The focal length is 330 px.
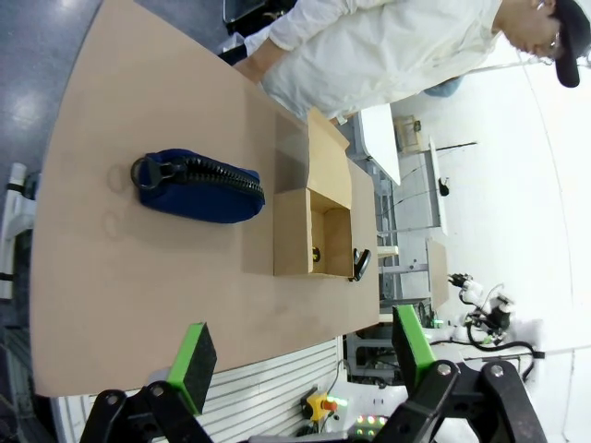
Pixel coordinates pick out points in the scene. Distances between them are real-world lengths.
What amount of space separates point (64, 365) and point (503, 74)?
5.451 metres

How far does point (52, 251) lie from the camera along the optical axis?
322mm

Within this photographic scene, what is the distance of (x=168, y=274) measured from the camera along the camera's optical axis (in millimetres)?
474

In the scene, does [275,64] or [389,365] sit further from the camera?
[389,365]

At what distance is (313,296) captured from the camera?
2.753ft

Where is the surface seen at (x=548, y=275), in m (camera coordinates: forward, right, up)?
(3.312, 3.152, -0.616)

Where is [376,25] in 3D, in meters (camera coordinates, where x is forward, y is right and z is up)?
(0.644, 0.181, 0.453)

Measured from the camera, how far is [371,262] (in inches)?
48.76

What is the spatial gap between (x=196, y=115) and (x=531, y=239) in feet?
14.212

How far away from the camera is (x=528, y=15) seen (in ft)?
1.793

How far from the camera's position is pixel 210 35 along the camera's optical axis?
1.774m

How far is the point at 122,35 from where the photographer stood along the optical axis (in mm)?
416

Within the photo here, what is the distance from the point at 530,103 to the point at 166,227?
498.6cm

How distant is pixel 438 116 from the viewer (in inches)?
171.60

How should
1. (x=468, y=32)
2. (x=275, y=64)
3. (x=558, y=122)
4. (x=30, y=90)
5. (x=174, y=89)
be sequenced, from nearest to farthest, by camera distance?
1. (x=174, y=89)
2. (x=468, y=32)
3. (x=275, y=64)
4. (x=30, y=90)
5. (x=558, y=122)

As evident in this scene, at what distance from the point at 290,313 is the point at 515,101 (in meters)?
4.738

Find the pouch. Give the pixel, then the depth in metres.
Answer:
[199,186], 0.446 metres

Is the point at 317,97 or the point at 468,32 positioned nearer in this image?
the point at 468,32
